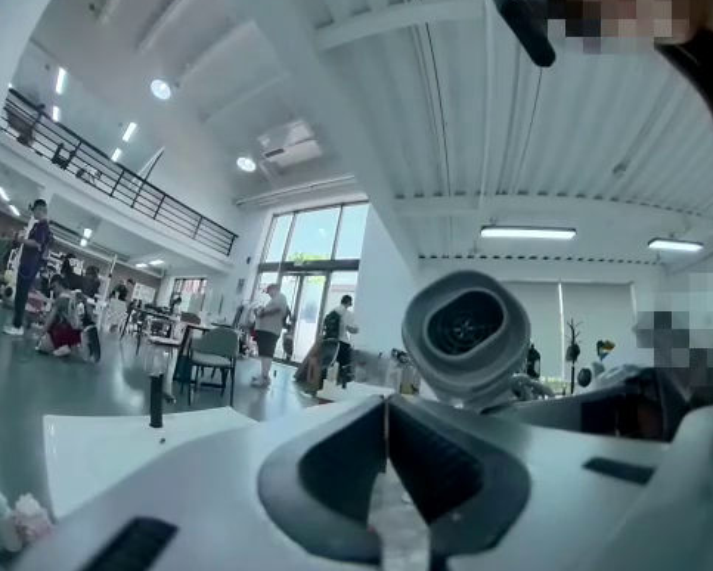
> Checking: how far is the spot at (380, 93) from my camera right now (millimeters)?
1269 millimeters.
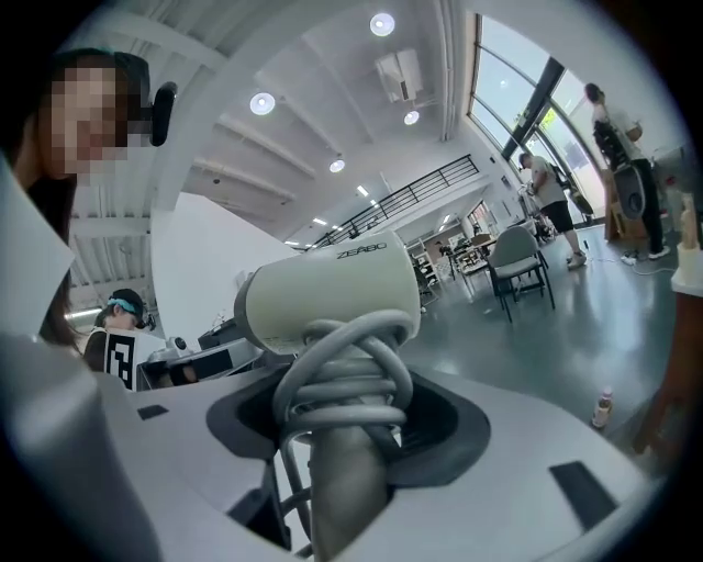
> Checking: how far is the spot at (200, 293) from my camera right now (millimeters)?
1656 millimeters.
